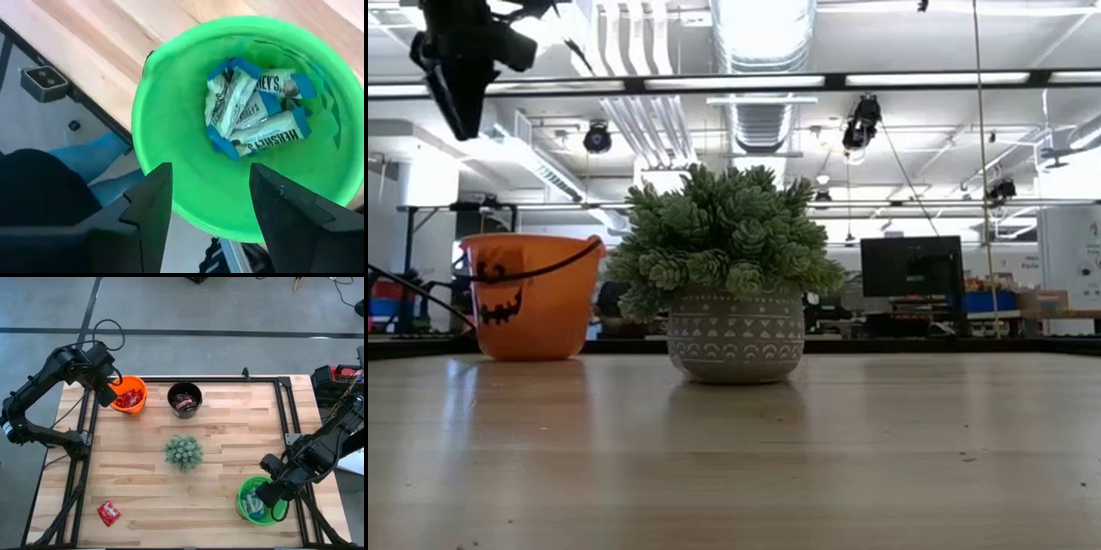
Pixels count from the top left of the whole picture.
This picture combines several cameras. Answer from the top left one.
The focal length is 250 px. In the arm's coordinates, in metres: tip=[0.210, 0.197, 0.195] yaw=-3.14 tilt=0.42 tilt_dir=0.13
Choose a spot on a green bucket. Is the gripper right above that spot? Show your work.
Green bucket: at (181, 190)
Where the gripper would land: (270, 95)
Gap right in the image: about -0.058 m
Gap up in the image: about -0.076 m
Image right, in the arm's axes = (cos(yaw), sin(yaw)) = (cos(-3.14), sin(-3.14)) = (-1.000, -0.002)
Image up, in the arm's axes = (-sin(yaw), cos(yaw)) = (0.002, -1.000)
Move = gap right * image right + gap up * image up = -0.058 * (-1.000, -0.002) + (-0.076) * (0.002, -1.000) = (0.058, 0.076) m
Goal = tip + move = (0.210, 0.197) + (0.058, 0.076) = (0.268, 0.273) m
Distance to move = sqrt(0.058^2 + 0.076^2) = 0.096 m
Lined up (within 0.02 m)? 0.096 >= 0.02, so no
